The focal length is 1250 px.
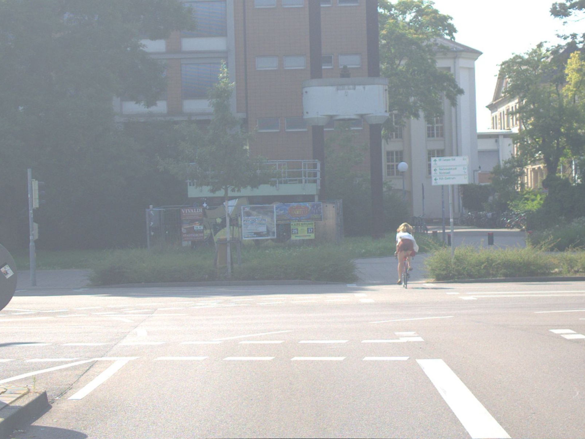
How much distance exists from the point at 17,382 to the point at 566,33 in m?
57.9

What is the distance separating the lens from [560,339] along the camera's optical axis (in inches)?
545

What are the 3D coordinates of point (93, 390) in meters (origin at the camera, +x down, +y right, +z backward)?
(1.42, -1.66, -10.49)

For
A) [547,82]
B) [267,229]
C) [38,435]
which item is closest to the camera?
[38,435]

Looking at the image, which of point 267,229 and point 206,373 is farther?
point 267,229

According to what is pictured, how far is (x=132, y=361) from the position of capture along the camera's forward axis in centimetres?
1265

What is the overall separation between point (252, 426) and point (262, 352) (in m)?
4.55

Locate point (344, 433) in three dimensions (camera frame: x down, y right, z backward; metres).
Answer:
(1.42, 0.34, -8.34)

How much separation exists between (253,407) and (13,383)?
2.73 m

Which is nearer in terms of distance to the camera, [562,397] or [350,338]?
[562,397]

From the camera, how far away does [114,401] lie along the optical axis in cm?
993

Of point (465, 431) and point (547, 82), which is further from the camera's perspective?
point (547, 82)

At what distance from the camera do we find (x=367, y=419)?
8934mm

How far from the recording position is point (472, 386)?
10401 mm

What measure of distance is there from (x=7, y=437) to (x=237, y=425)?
1.67 m

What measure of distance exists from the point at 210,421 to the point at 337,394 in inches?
59.0

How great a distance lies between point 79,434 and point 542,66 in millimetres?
66210

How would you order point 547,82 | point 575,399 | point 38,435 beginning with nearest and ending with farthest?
point 38,435, point 575,399, point 547,82

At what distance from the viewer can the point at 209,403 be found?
32.0 feet

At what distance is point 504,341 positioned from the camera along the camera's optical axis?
1388cm

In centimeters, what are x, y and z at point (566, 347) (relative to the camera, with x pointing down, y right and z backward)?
(134, 289, -1322)

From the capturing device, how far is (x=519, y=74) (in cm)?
7276

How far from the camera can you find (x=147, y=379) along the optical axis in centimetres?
1116
